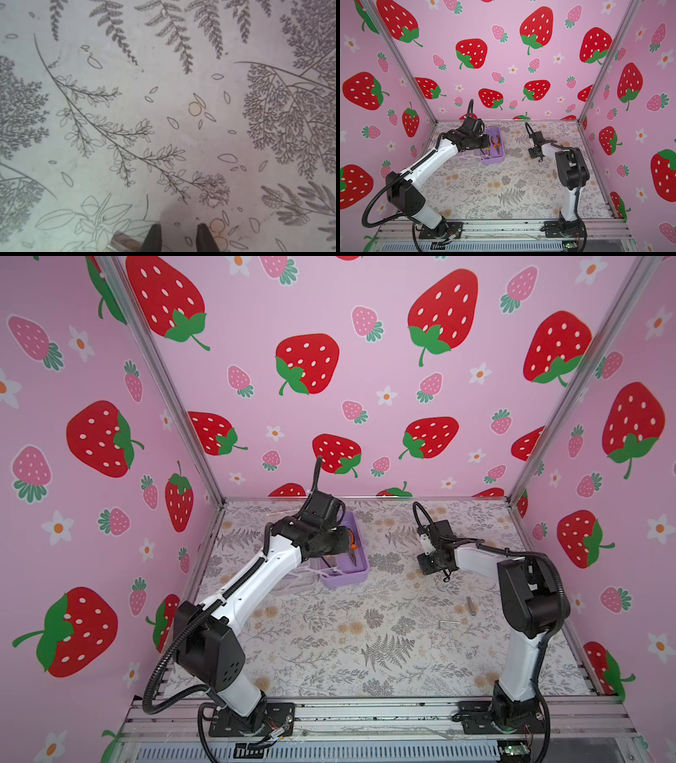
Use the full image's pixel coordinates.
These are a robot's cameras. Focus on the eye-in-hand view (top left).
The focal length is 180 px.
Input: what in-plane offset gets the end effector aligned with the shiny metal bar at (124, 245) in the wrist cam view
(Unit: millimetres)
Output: 29 mm to the left and 6 mm down
